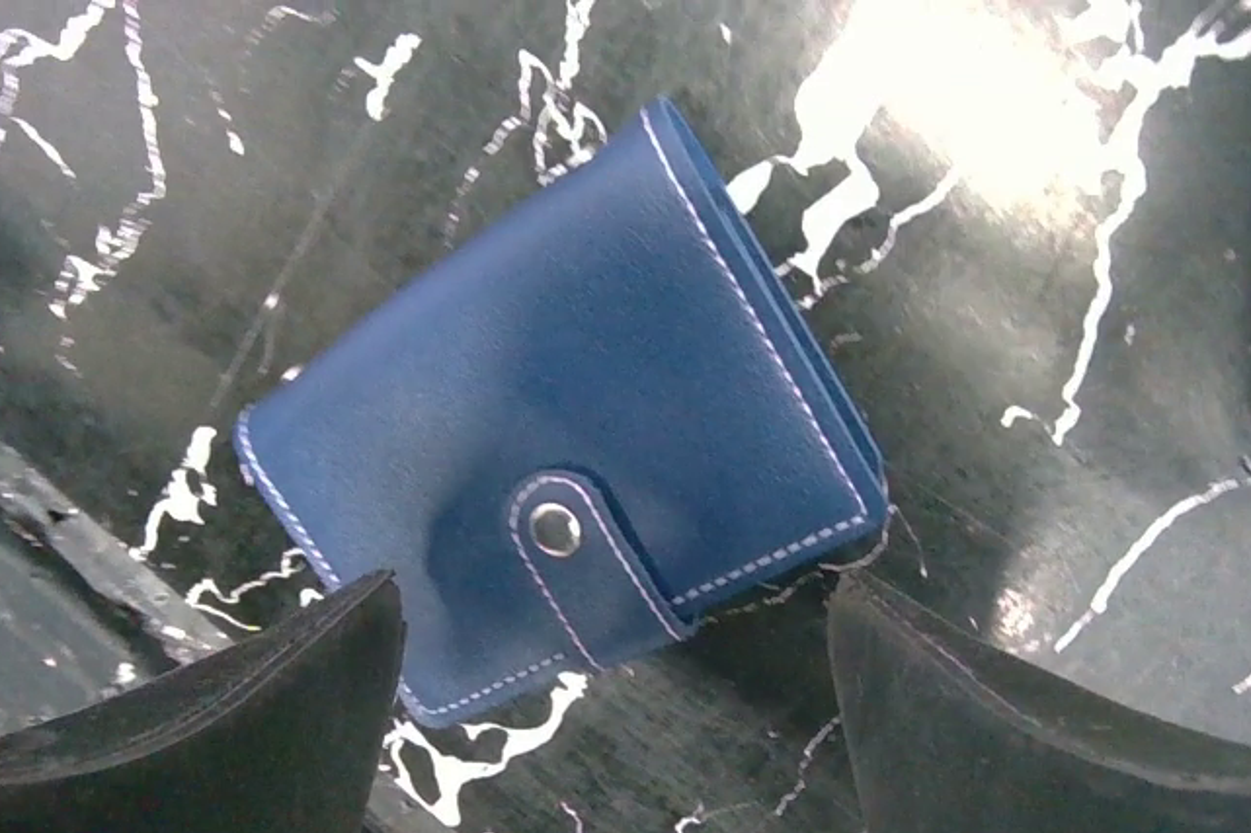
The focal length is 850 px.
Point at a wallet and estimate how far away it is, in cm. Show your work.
Location: (572, 443)
Edges: (441, 262), (689, 634)
Apparent size = sqrt((689 - 441)^2 + (634 - 262)^2) = 447 px
Actual size ≈ 7.9 cm
Distance from the camera = focal length * actual size / apparent size = 850 * 7.9 / 447 = 15.0 cm
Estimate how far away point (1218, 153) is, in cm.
12.4
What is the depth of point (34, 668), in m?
0.23
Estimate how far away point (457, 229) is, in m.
0.16
